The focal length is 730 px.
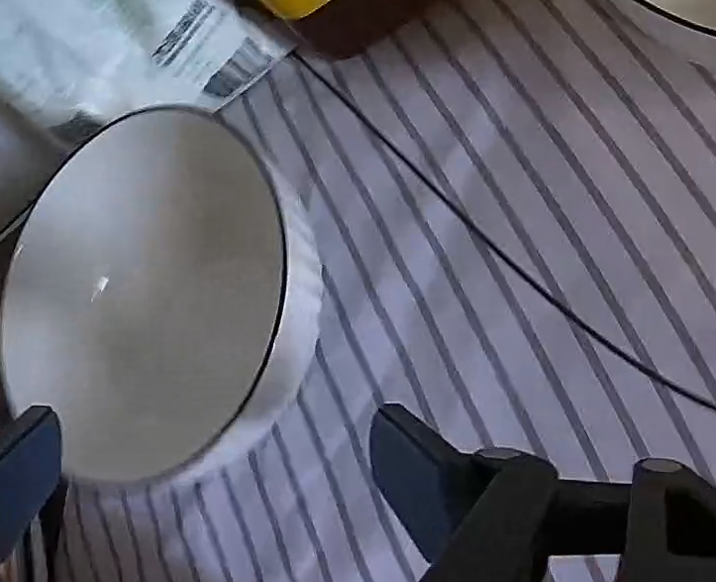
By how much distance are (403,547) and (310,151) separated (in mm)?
134

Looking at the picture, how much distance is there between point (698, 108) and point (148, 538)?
0.745 ft

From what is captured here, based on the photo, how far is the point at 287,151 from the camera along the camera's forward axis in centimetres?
25.7

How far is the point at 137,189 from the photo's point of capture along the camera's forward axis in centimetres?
22.9

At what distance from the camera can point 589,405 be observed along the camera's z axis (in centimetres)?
18.7

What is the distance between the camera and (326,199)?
0.799ft

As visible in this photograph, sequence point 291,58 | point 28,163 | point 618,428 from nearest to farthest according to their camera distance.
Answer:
point 618,428 < point 291,58 < point 28,163

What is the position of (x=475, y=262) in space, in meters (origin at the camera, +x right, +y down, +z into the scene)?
(0.035, -0.008, 0.213)

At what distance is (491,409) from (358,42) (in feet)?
0.432

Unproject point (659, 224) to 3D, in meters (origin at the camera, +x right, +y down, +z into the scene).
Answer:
(0.083, -0.017, 0.189)

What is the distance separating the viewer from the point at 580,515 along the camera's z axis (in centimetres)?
8.8

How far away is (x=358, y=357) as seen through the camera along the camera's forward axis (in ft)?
0.736

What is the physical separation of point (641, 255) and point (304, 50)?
148mm

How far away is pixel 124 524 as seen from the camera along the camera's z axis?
252 mm

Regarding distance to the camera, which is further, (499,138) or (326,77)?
(326,77)

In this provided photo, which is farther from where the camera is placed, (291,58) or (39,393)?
(291,58)

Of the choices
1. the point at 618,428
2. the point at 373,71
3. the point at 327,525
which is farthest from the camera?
the point at 373,71

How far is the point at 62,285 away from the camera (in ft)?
0.768

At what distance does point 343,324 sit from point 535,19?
0.115m

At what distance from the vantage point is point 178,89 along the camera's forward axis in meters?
0.246

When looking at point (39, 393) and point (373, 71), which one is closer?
point (39, 393)

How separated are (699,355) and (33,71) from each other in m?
0.226

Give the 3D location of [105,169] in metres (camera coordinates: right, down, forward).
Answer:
(-0.082, -0.040, 0.228)
